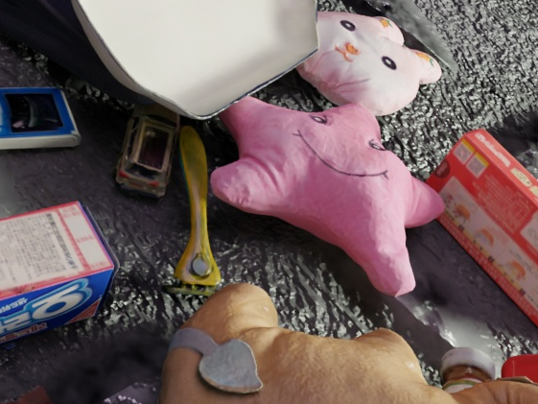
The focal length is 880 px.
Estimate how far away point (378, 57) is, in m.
0.753
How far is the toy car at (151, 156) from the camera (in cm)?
64.6
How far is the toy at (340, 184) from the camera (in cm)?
65.0
